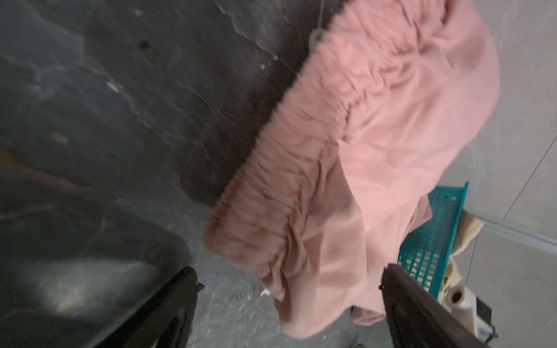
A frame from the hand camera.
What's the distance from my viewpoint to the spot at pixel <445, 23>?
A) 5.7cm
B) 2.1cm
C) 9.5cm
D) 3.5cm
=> C
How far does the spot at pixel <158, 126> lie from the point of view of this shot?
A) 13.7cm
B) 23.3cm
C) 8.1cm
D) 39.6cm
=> C
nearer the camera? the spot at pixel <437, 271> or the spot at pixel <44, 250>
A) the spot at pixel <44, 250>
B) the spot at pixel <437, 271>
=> A
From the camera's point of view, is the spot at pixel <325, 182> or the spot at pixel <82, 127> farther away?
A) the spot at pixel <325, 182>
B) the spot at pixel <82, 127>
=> A
